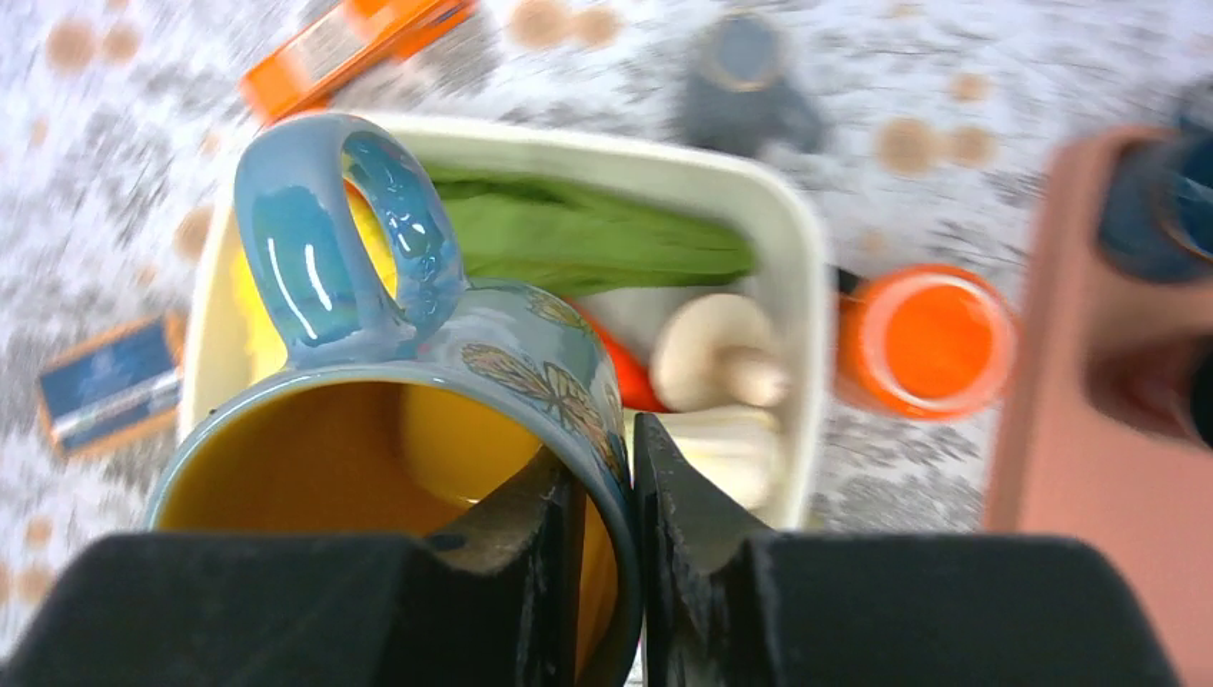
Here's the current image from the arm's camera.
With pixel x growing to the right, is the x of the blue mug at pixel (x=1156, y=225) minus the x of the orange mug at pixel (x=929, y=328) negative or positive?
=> positive
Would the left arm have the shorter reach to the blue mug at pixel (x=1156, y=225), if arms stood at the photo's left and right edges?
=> no
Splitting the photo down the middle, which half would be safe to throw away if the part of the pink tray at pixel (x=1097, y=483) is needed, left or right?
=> left
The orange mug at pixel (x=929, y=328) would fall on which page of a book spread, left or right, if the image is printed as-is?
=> right
